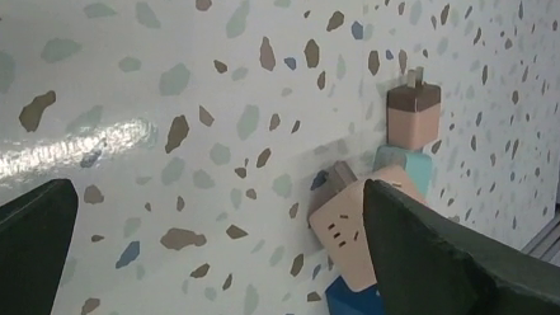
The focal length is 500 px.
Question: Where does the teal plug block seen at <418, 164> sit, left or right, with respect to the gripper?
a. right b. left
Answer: a

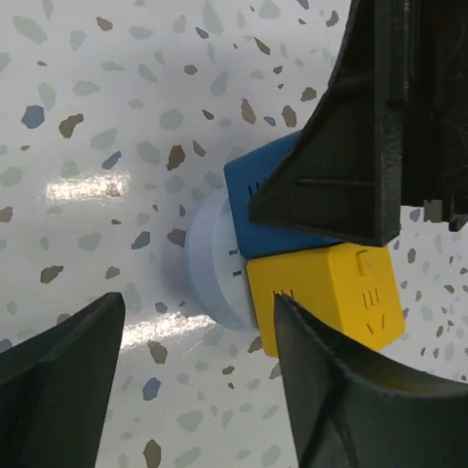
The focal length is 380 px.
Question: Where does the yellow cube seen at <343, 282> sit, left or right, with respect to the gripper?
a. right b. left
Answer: a

